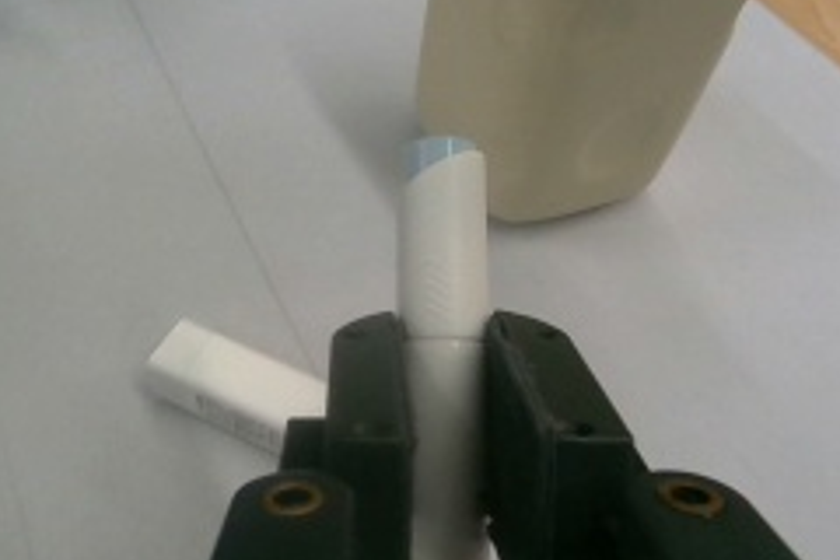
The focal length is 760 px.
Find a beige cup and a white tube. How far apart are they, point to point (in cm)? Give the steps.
Beige cup: at (586, 5), depth ≈ 20.2 cm
White tube: at (236, 386), depth ≈ 21.0 cm
Difference across the image ≈ 13.9 cm
Depth difference = 21.0 - 20.2 = 0.8 cm
Distance = √(difference across the image² + depth difference²) = √(13.9² + 0.8²) = 13.9 cm
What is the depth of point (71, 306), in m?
0.244
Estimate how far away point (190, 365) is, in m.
0.213
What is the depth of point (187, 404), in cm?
22.1
